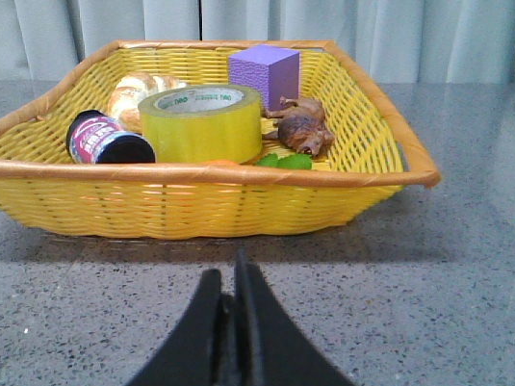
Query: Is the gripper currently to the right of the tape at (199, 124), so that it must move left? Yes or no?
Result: Yes
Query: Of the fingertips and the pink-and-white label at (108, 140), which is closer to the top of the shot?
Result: The pink-and-white label at (108, 140)
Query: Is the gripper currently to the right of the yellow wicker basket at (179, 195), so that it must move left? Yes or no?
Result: Yes
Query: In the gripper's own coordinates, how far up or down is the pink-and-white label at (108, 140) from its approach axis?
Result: Down 3 cm
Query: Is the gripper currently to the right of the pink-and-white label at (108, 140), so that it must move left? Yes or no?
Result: Yes
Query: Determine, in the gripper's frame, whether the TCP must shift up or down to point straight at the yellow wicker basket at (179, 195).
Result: Down
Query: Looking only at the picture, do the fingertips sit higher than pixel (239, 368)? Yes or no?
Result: Yes
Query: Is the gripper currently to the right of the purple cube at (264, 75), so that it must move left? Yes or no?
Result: No
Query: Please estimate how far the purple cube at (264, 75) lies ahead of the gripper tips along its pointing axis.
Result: About 41 cm
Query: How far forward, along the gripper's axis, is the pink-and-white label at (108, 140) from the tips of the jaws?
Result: About 23 cm
